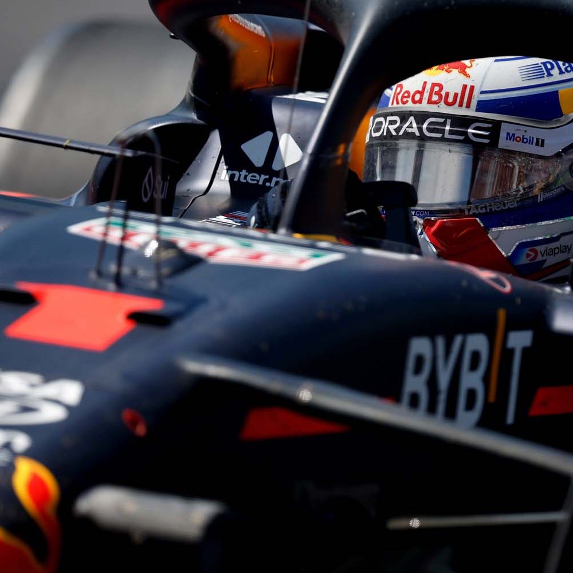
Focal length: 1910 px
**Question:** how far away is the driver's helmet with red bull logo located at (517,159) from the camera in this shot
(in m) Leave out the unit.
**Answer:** 1.58

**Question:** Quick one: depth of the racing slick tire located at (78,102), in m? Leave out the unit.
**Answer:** 2.47

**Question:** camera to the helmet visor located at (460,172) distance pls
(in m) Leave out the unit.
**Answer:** 1.57

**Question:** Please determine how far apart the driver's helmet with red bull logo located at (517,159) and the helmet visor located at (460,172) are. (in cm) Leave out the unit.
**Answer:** 5

